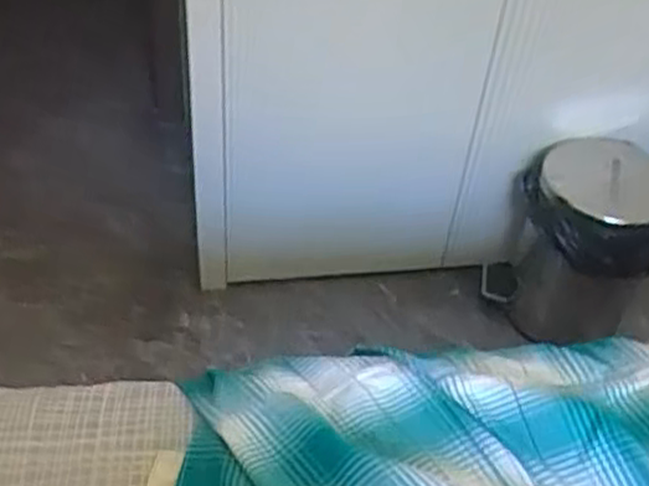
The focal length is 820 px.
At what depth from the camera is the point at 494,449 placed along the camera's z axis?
0.716 meters

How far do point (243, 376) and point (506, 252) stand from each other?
33.64 inches

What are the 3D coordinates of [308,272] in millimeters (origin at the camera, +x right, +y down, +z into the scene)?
(-30, 54, 1522)

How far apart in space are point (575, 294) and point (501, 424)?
2.223 feet

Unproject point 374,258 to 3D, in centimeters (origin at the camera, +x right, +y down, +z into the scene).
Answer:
(9.4, 2.9, 154.6)

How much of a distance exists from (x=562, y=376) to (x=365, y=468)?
0.252 metres

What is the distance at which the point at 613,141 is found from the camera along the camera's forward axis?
4.469ft

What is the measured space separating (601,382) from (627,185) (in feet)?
1.994

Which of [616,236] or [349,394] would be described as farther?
[616,236]

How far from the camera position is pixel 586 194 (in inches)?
53.01

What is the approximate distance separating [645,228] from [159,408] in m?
0.876

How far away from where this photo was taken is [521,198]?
141.6 cm

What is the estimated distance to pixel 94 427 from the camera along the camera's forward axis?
2.356 ft

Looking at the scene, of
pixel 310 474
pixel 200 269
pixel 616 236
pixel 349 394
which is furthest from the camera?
pixel 200 269

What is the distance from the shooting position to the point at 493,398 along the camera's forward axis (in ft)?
2.472

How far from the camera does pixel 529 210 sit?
1.410 metres

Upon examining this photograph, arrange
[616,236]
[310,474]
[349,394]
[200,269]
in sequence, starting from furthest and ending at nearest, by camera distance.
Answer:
1. [200,269]
2. [616,236]
3. [349,394]
4. [310,474]

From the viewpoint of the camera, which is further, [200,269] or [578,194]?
[200,269]

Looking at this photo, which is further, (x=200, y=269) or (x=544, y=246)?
(x=200, y=269)

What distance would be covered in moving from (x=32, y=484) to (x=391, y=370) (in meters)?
0.335

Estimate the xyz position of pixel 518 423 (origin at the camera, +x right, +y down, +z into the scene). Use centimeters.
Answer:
(17.3, 16.1, 73.6)

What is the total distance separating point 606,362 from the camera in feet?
2.686

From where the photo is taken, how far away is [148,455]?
0.699 metres
